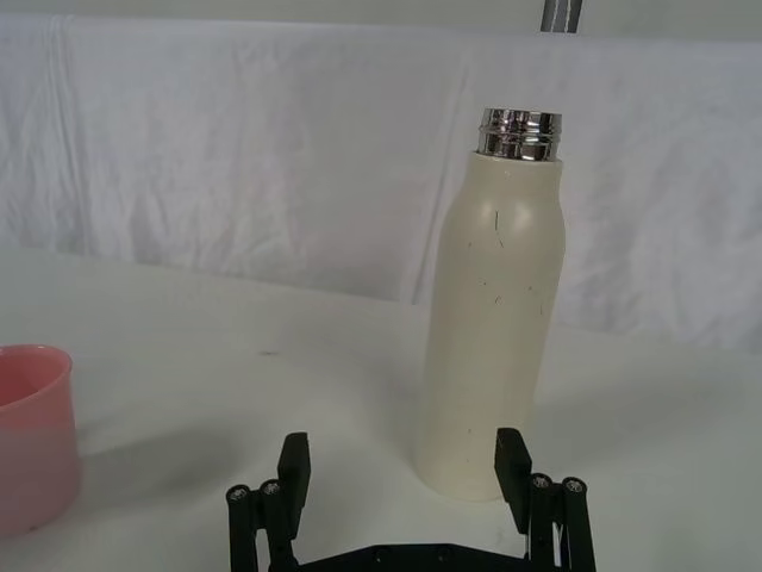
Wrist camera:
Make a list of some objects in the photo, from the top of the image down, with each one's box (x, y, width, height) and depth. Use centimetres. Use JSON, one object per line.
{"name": "white curtain", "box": [0, 17, 762, 335], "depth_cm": 59.4}
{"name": "cream metal bottle", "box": [416, 108, 148, 392], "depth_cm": 22.5}
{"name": "pink plastic cup", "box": [0, 346, 81, 191], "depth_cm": 24.2}

